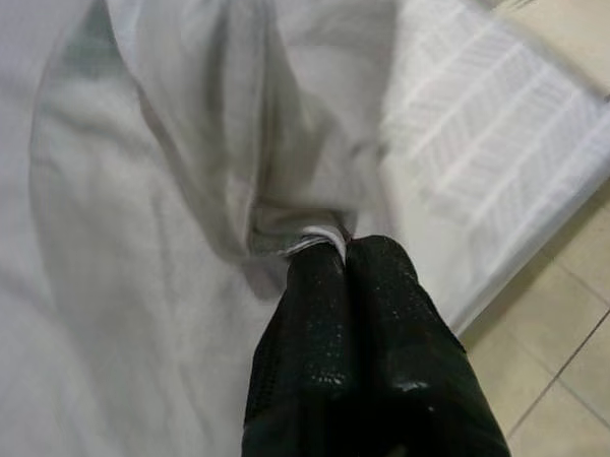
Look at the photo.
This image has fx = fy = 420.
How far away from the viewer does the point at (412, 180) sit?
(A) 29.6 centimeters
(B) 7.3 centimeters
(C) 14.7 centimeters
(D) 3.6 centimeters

A

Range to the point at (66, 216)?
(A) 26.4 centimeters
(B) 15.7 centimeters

A

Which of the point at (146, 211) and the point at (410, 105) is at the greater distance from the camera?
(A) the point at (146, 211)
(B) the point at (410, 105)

B

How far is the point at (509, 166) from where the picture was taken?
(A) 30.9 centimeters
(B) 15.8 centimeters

A

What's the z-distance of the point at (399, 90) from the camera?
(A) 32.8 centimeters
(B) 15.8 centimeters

A

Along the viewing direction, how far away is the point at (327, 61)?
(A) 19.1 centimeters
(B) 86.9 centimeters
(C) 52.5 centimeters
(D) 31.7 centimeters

D

